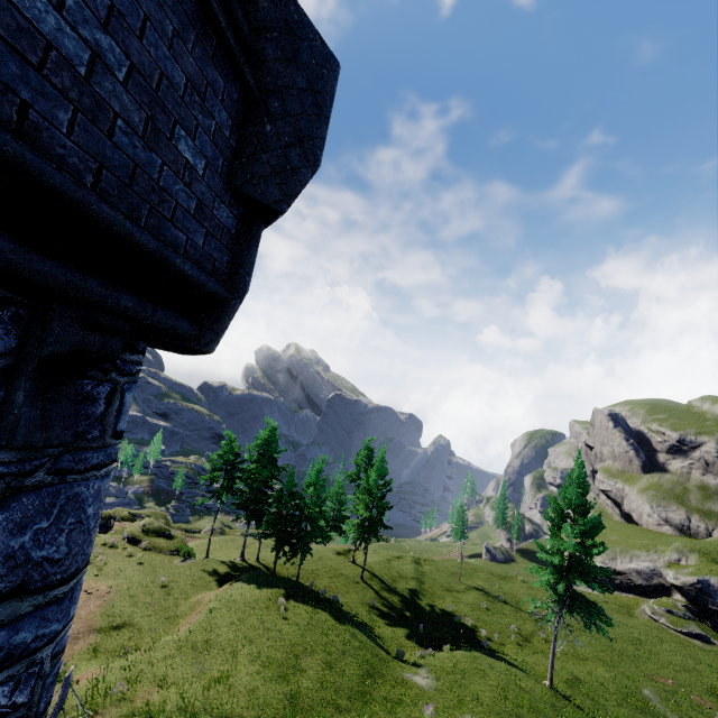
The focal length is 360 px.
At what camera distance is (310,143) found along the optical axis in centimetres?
339

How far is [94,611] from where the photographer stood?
23656mm

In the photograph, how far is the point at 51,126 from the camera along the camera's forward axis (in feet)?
5.24

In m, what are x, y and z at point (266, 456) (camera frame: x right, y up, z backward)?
(-9.33, -9.78, -36.19)

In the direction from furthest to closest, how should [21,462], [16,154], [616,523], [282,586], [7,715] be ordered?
[616,523]
[282,586]
[7,715]
[21,462]
[16,154]

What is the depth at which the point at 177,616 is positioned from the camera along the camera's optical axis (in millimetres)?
24328

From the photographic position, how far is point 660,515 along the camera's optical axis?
55.6m

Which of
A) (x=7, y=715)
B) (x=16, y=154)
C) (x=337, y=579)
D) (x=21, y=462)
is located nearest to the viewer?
(x=16, y=154)

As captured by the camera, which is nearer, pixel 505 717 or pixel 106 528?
pixel 505 717

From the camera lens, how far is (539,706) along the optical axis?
832 inches

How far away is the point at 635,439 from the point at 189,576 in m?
78.9

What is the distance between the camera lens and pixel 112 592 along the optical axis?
2558 cm

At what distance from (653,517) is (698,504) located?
22.1 ft

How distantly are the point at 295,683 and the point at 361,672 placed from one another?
162 inches

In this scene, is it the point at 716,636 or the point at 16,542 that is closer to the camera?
the point at 16,542

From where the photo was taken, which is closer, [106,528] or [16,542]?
[16,542]

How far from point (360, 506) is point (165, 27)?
38091mm

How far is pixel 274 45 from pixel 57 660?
533cm

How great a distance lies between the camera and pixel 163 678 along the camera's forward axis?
671 inches

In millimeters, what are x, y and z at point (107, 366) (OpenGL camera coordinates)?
(-1870, -54, -2666)

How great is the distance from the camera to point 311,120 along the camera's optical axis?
11.1ft

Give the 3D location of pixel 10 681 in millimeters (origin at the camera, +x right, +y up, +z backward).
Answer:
(-2253, -2086, -2322)

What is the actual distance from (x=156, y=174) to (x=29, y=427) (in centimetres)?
165
